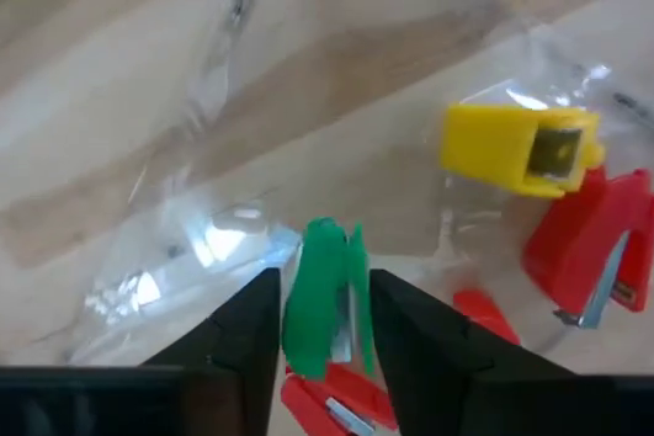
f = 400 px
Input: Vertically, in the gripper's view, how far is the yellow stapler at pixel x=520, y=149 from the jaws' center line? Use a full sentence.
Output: Looking through the wrist camera, the vertical separation between the gripper's forward line and the yellow stapler at pixel x=520, y=149 is 4 centimeters up.
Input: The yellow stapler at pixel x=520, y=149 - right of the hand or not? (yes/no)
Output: yes
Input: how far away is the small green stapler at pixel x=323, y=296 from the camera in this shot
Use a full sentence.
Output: Measured from the camera, the small green stapler at pixel x=323, y=296 is 10 centimeters away.
